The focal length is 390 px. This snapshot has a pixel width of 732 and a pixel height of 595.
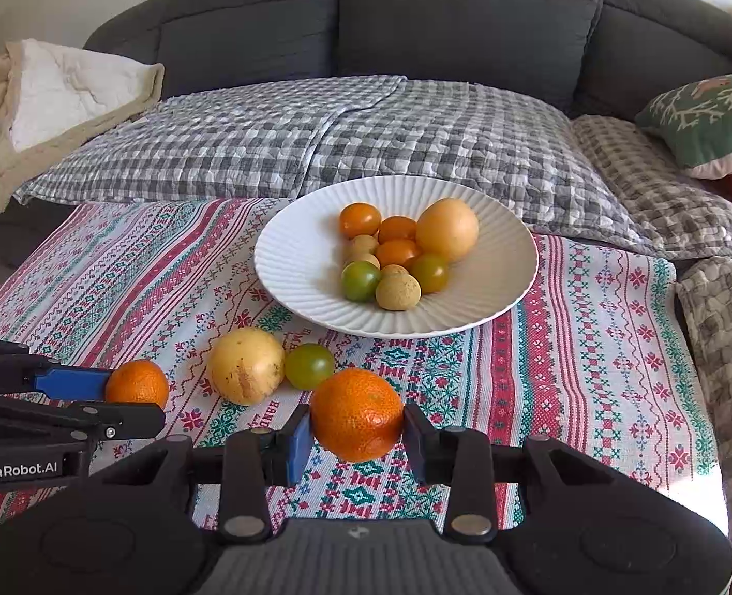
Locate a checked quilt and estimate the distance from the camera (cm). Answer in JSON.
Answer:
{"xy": [307, 133], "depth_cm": 42.2}

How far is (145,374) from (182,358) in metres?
0.080

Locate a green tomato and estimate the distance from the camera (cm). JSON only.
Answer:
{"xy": [309, 366], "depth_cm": 21.8}

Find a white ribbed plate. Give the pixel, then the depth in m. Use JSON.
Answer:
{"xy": [495, 277], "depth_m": 0.262}

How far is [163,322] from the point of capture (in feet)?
0.904

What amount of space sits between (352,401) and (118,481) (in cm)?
7.9

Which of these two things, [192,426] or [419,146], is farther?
[419,146]

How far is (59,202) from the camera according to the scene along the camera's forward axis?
0.537 metres

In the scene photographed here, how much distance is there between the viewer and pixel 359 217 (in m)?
0.310

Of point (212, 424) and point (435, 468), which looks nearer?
point (435, 468)

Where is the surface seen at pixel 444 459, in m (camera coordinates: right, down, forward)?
(0.021, 0.042, 0.092)

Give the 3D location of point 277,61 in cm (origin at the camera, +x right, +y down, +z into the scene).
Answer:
(-21.4, -58.6, 80.5)

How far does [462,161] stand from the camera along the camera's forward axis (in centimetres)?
36.7

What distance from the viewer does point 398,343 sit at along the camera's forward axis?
25.5 cm

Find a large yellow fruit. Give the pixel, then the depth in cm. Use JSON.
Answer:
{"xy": [245, 366], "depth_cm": 20.7}

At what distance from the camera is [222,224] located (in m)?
0.378

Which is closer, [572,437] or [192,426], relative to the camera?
[572,437]

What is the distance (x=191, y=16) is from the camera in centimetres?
82.1

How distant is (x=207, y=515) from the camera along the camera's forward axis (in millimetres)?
166

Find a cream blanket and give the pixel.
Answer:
[49,106]

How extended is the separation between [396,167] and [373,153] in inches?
1.36

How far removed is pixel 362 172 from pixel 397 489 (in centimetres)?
31.2
